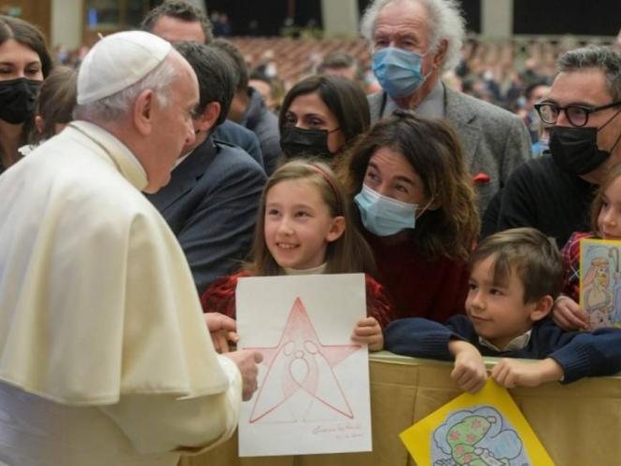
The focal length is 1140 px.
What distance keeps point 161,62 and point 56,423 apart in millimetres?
886

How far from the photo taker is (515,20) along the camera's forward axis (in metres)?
32.9

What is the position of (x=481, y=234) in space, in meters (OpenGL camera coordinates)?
(0.65, -0.01, -4.33)

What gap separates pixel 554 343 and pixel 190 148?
4.71ft

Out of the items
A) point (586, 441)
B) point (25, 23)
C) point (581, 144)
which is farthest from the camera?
point (25, 23)

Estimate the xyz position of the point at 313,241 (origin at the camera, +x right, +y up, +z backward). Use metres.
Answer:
(0.01, -0.03, -3.53)

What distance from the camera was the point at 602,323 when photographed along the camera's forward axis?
129 inches

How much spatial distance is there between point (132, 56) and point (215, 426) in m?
0.89

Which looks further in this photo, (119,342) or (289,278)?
(289,278)

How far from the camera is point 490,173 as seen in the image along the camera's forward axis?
4.84 meters

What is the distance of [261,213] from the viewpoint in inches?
143

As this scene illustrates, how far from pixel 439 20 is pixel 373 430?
2.29 meters

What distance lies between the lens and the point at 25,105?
454 centimetres

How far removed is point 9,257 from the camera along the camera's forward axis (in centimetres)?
256

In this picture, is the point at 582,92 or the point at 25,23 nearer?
the point at 582,92

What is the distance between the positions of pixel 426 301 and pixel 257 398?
0.79 m

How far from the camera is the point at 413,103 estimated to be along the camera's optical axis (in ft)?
16.4

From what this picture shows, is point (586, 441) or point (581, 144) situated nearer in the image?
point (586, 441)

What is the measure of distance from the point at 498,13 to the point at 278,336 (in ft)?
99.5

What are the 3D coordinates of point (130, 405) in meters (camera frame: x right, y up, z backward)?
(-0.41, -0.39, -2.60)

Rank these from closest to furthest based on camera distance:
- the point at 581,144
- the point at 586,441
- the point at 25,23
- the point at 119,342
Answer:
the point at 119,342, the point at 586,441, the point at 581,144, the point at 25,23

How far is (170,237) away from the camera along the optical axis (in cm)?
267

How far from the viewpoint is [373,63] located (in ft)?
15.9
